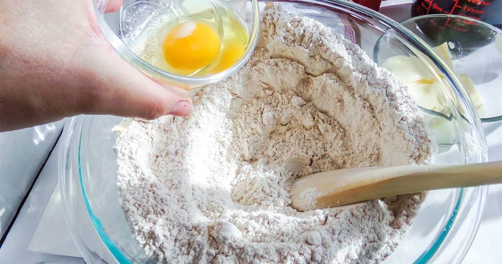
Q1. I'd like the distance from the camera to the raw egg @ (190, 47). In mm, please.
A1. Estimated at 270 mm.

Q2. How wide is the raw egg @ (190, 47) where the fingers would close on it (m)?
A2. I'd say 0.038 m.

